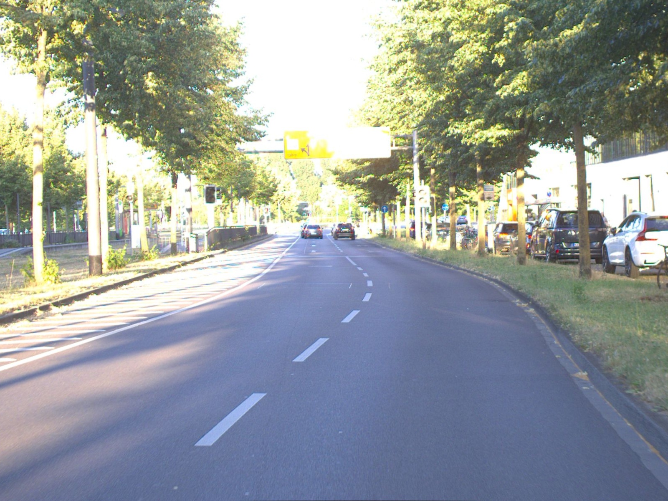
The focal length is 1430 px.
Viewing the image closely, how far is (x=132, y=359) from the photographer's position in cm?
1519

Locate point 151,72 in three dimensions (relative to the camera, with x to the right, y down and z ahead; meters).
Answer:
(-4.94, -4.80, 38.75)

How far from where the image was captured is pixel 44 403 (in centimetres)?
1171

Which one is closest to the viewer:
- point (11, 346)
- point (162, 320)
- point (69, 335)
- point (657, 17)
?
point (11, 346)

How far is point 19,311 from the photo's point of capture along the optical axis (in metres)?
21.3

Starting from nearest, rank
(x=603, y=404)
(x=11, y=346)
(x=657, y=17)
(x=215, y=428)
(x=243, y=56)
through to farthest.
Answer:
(x=215, y=428)
(x=603, y=404)
(x=11, y=346)
(x=657, y=17)
(x=243, y=56)

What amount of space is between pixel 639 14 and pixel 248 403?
13154 millimetres

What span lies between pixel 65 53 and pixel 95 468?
25.3 meters

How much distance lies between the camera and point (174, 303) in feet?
83.1

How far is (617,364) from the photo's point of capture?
43.2 ft

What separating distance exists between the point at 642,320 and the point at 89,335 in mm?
6908

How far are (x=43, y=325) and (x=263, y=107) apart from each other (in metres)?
42.6

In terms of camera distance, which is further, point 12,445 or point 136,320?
point 136,320

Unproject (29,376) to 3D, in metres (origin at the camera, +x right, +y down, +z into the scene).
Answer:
(-2.88, 1.18, 13.60)

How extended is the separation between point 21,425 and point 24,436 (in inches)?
19.8

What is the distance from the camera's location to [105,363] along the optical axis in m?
14.7

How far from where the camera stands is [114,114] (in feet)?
133

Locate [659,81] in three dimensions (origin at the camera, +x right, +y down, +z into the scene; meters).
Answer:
(5.37, -2.76, 23.49)

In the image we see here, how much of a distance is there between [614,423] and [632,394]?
671mm

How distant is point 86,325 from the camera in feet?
65.2

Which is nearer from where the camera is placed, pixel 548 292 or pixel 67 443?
pixel 67 443

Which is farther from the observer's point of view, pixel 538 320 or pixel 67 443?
pixel 538 320

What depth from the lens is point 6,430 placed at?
33.3ft
